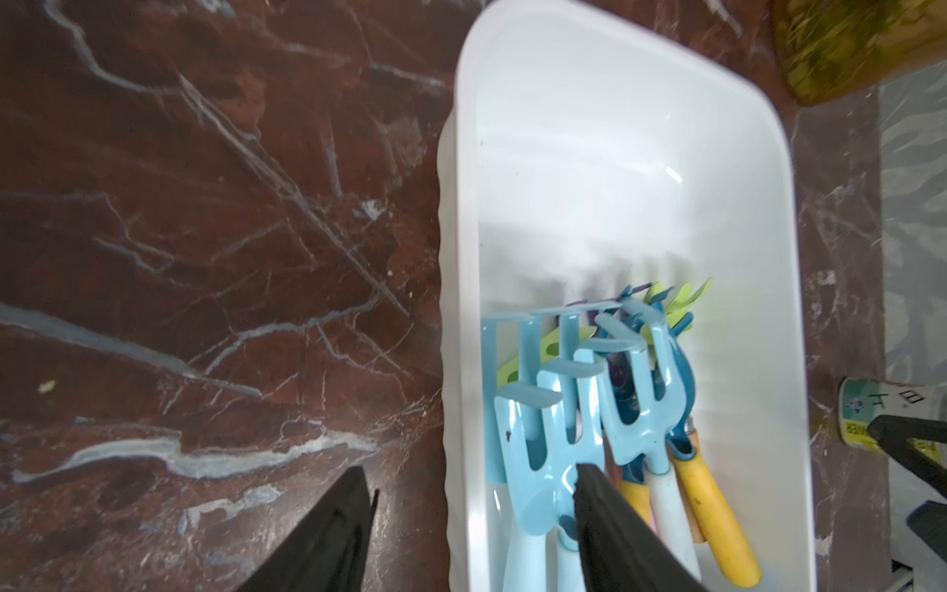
Q: In the gripper's own frame, what's the up/down move from the current aim to the yellow handle at (718,523)?
A. down by 14.3cm B. up by 14.3cm
A: A
Q: Would a move to the left bring the gripper in line with the yellow handle at (718,523)?
A. No B. Yes
A: A
Q: If the end effector travels 20cm straight along where it's pointed, does it stop short of the yellow handle at (718,523)?
A. Yes B. No
A: B
